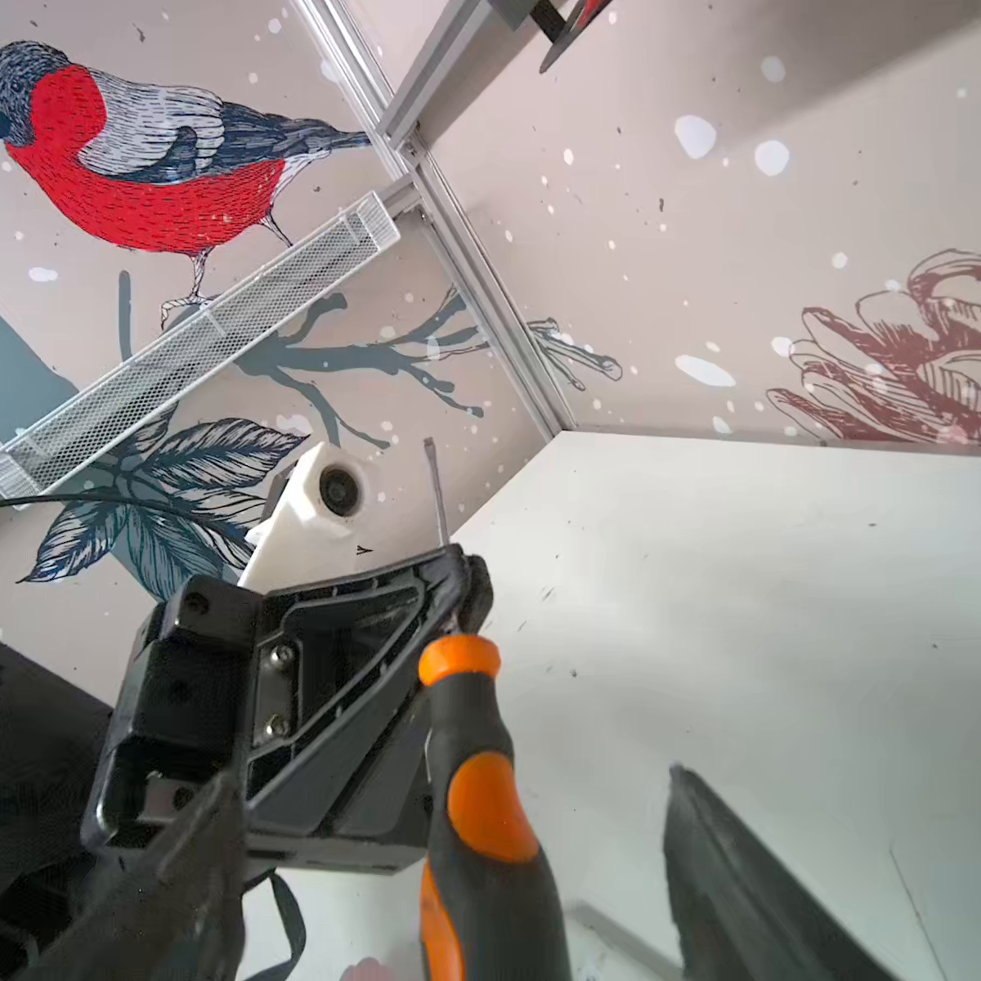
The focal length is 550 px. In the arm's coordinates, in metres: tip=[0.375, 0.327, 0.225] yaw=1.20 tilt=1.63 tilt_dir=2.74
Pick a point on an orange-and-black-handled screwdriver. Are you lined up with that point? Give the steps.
Orange-and-black-handled screwdriver: pixel (489, 890)
Where the gripper would land if it went straight down: (478, 833)
Error right in the image: about 0.000 m
Error up in the image: about -0.009 m
Image right, in the arm's axes = (cos(yaw), sin(yaw)) = (cos(1.20), sin(1.20)) = (0.362, 0.932)
Image up, in the arm's axes = (-sin(yaw), cos(yaw)) = (-0.932, 0.362)
Move = error right * image right + error up * image up = 0.000 * (0.362, 0.932) + (-0.009) * (-0.932, 0.362) = (0.008, -0.003) m
New position = tip + move = (0.375, 0.327) + (0.008, -0.003) = (0.383, 0.324) m
Distance to move = sqrt(0.008^2 + (-0.003)^2) = 0.009 m
Lined up (within 0.02 m)? 0.009 < 0.02, so yes
